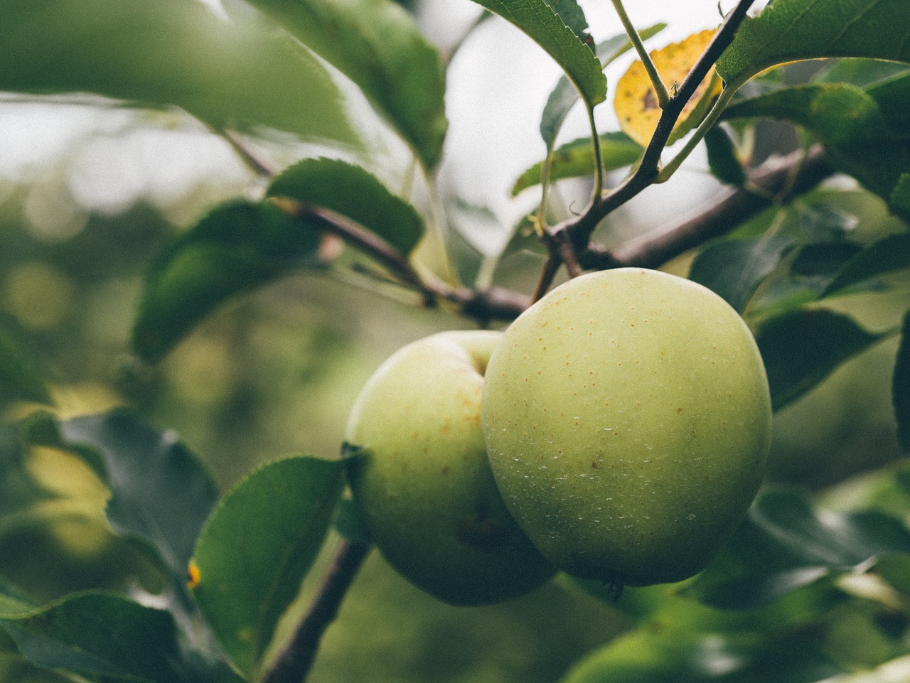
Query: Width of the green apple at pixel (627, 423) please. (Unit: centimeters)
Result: 6.7 cm
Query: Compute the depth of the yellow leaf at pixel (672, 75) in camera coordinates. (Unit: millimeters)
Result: 260 mm
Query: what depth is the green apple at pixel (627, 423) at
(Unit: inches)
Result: 8.6 in
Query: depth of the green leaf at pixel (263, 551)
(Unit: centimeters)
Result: 26.3 cm
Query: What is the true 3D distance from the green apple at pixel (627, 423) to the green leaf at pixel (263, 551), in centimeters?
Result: 10.1 cm
